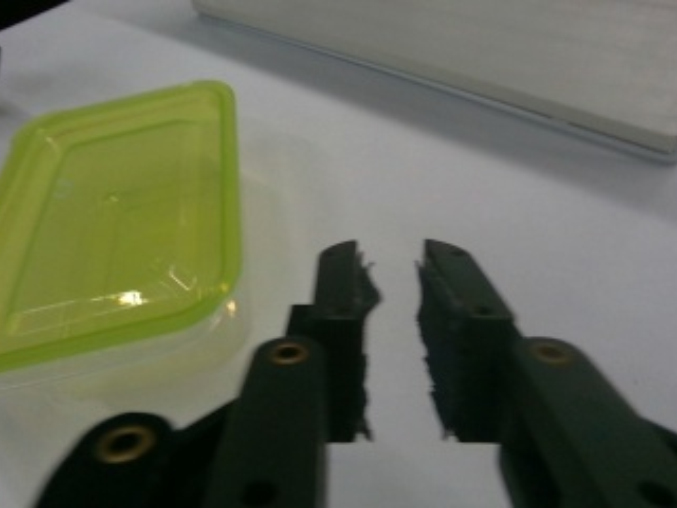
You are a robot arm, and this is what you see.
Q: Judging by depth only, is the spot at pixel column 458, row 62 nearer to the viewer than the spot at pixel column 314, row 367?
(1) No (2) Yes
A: (1) No
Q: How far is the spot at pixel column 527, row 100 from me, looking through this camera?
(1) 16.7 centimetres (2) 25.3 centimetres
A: (2) 25.3 centimetres
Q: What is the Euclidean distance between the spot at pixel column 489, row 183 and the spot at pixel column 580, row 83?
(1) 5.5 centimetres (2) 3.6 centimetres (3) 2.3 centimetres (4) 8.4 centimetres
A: (4) 8.4 centimetres
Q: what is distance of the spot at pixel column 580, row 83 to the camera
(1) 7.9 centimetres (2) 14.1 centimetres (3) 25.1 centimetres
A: (3) 25.1 centimetres
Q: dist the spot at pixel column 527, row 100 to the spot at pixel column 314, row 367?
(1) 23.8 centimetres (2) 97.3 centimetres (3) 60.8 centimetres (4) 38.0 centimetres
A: (1) 23.8 centimetres
